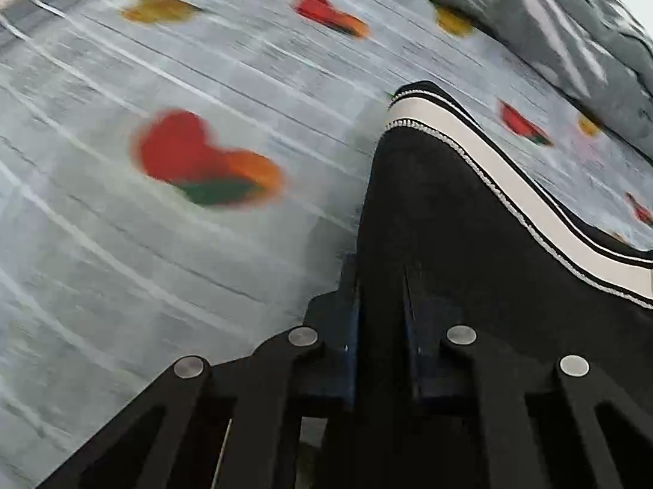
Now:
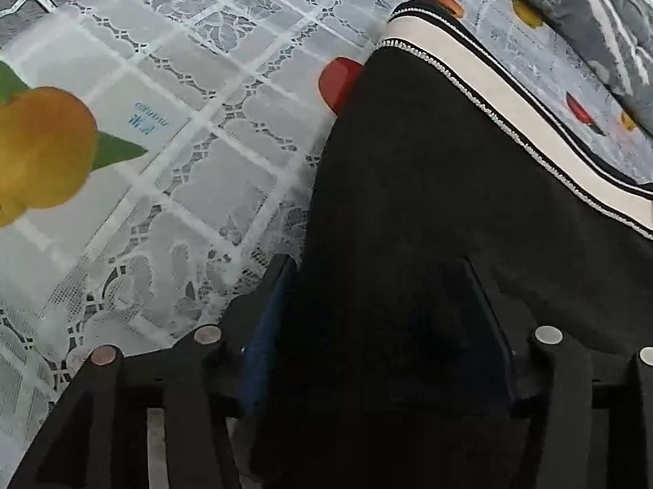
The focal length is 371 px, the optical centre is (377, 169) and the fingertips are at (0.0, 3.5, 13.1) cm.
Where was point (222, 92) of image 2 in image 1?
[46, 163]
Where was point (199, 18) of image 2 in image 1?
[44, 92]
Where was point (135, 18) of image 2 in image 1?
out of view
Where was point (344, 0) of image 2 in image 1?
[202, 45]
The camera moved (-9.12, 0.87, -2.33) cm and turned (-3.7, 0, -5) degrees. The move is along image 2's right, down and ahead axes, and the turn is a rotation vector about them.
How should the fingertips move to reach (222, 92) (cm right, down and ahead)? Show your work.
In image 1: (46, 163)
Lens distortion: too large to triangulate
Depth by eye: about 14.5 cm
Right of the camera: about -6.6 cm
Down from the camera: about -3.3 cm
Offset = (right, down, depth) - fingertips = (-6.6, -3.3, 14.5) - (0.0, 3.5, 13.1) = (-6.6, -6.8, 1.4) cm
Is that point where the fingertips would close? no
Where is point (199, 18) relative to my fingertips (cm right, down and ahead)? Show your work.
In image 1: (44, 92)
Lens distortion: too large to triangulate
Depth by eye: about 16.2 cm
Right of the camera: about -9.1 cm
Down from the camera: about -7.7 cm
Offset = (right, down, depth) - fingertips = (-9.1, -7.7, 16.2) - (0.0, 3.5, 13.1) = (-9.1, -11.2, 3.1) cm
Is that point where the fingertips would close? no
